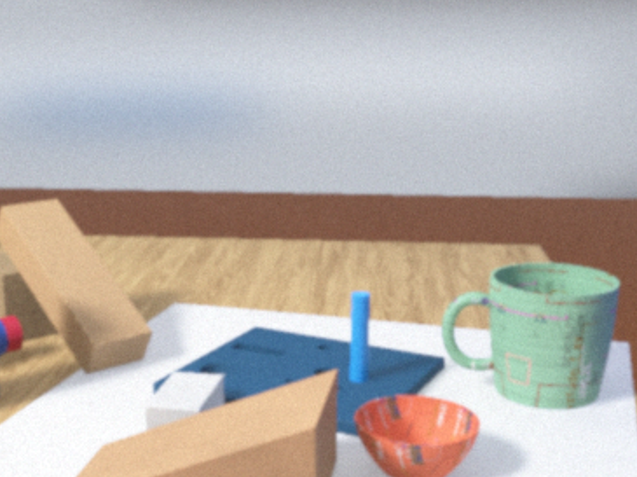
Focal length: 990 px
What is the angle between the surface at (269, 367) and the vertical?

90°

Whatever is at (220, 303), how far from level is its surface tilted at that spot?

0°

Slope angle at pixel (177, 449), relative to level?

22°

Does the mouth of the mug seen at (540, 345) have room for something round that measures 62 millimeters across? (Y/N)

Y

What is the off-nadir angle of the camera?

77°

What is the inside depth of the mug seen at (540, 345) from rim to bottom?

86 millimeters

